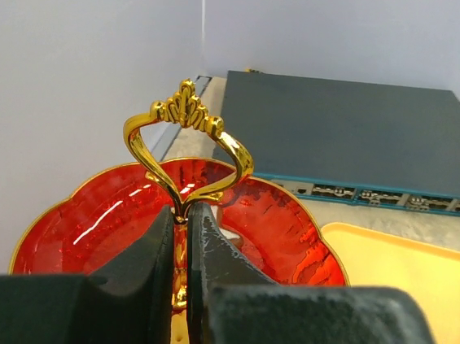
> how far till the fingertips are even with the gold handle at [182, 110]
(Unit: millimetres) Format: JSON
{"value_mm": 13}
